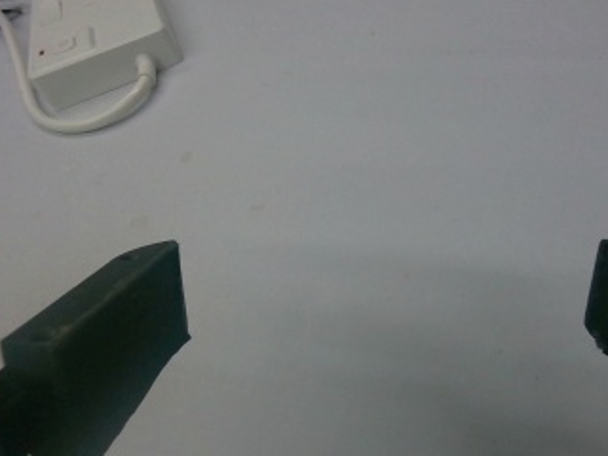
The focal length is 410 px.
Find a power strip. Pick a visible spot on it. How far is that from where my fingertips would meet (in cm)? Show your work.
Where the fingertips would meet: at (377, 251), depth ≈ 11.2 cm
Power strip: at (90, 33), depth ≈ 26.1 cm
Forward = object depth − fingertip depth = 26.1 − 11.2 = 14.9 cm
Right of the fingertips ≈ -17.1 cm
Down from the fingertips ≈ -13.0 cm
Straight-line distance = √(forward² + right² + down²) = √(14.9² + (-17.1)² + (-13.0)²) = 26.1 cm
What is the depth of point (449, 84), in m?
0.217
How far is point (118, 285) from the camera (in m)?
0.070
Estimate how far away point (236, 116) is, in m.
0.229
